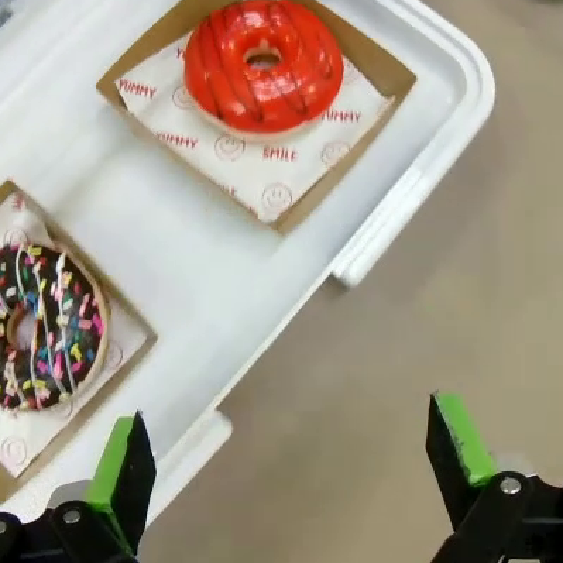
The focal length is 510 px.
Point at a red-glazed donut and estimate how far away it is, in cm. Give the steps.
Location: (253, 98)
Opposite edges: (185, 67), (342, 67)
Apparent size = 342 − 185 = 157 px
Actual size ≈ 9.1 cm
Distance = focal length × actual size / apparent size = 510 × 9.1 / 157 = 29.6 cm
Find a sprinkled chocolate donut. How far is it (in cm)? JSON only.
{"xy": [37, 281], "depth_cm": 24.8}
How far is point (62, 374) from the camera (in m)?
0.242
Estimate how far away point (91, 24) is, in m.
0.315
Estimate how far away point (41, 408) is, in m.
0.244
